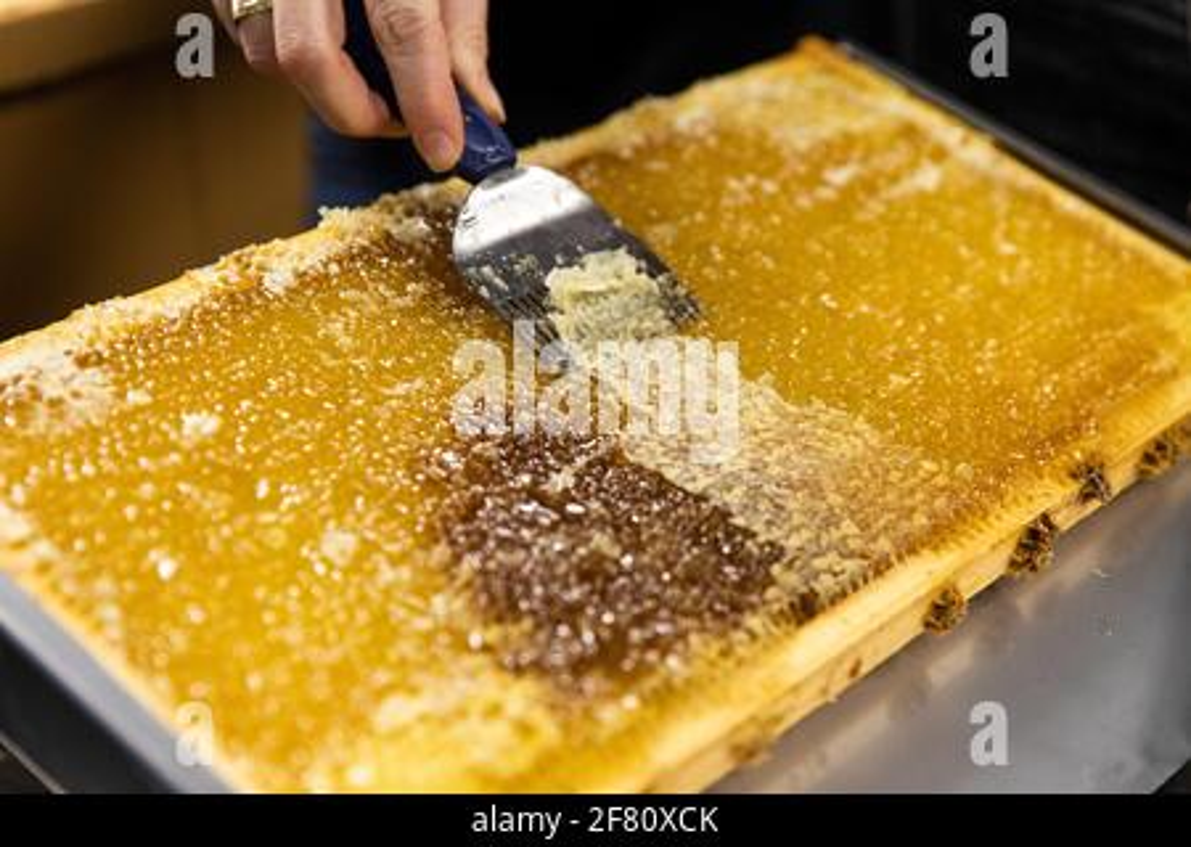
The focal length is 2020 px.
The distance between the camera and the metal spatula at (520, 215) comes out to 79.1 cm.
